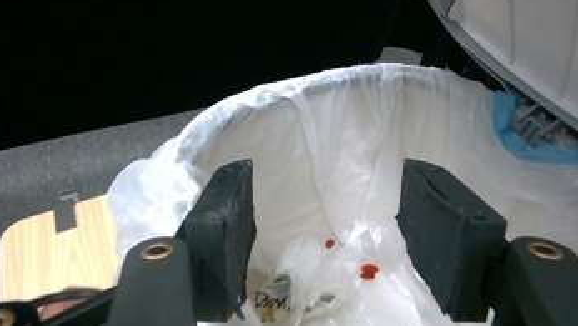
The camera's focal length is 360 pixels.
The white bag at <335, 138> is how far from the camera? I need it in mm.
Maybe 268mm.

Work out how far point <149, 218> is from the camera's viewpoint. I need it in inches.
6.4in from the camera.

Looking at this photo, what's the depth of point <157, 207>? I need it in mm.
Looks like 160mm.

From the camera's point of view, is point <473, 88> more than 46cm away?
Nope

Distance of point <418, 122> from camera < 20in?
Yep

